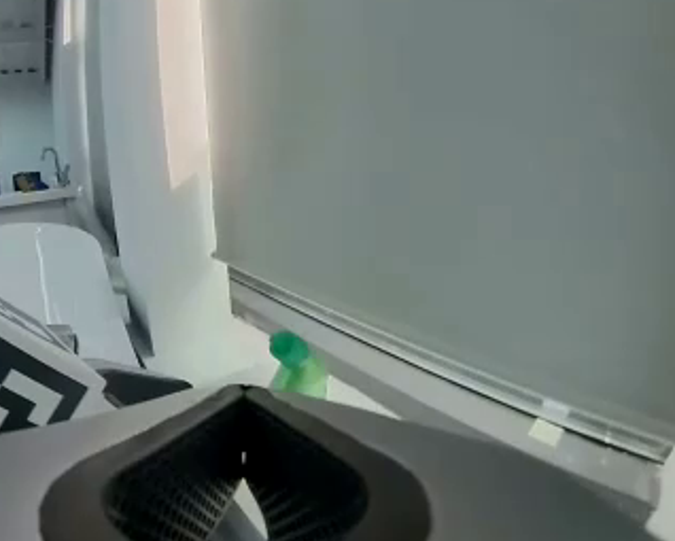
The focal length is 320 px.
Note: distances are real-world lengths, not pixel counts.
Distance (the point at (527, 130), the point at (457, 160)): 2.5 in
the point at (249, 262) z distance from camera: 21.5 in
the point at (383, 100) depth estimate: 12.0 in
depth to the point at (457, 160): 10.8 in
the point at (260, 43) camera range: 15.5 in
